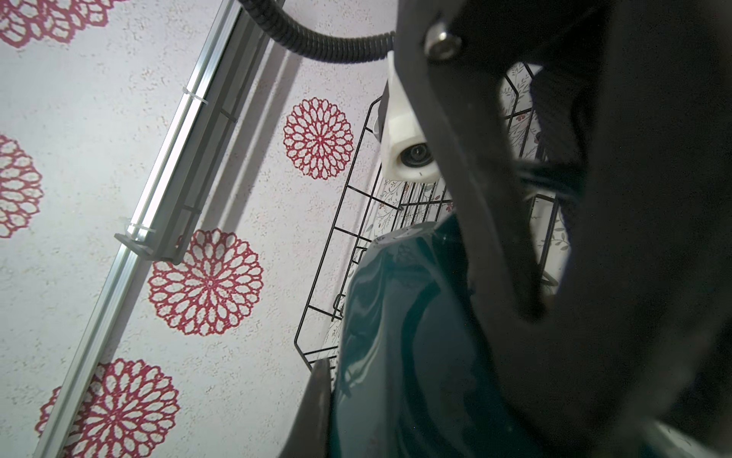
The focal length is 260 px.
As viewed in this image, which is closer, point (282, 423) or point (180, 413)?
point (180, 413)

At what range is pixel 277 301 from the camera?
0.55 metres

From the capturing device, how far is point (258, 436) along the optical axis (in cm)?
55.3

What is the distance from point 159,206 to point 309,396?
44.6 centimetres

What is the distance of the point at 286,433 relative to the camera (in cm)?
57.7

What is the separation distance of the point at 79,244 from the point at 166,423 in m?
0.34

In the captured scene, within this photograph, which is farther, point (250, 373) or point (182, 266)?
point (250, 373)

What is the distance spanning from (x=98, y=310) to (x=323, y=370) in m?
0.51

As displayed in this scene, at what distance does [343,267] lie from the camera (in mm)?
607

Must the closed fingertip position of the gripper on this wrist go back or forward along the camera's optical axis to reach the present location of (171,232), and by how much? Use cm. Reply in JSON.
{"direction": "forward", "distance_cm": 27.5}

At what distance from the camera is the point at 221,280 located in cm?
50.4

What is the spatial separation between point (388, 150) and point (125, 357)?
23.10 inches

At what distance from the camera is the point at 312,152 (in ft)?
1.84

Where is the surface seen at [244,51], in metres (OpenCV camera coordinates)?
(-0.157, -0.249, 0.388)

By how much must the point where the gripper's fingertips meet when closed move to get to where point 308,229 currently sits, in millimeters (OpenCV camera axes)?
(-89, -45, 475)

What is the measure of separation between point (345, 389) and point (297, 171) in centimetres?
52.1

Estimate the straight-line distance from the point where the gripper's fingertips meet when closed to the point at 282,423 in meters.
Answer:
0.61

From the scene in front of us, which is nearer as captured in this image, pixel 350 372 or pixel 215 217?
pixel 350 372

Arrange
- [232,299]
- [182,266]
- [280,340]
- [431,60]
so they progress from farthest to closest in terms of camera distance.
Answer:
1. [280,340]
2. [232,299]
3. [182,266]
4. [431,60]

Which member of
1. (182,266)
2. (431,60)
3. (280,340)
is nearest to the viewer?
(431,60)

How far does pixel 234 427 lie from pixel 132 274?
35.5 centimetres

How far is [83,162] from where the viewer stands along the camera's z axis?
1.321ft

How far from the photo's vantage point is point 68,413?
1.346 feet

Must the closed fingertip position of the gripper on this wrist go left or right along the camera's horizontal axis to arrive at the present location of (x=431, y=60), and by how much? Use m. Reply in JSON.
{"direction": "right", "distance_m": 0.017}

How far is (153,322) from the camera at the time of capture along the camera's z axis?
1.520 feet

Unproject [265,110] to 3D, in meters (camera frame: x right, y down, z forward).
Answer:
(-0.167, -0.218, 0.515)

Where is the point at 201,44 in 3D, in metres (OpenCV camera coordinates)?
(-0.258, -0.302, 0.453)
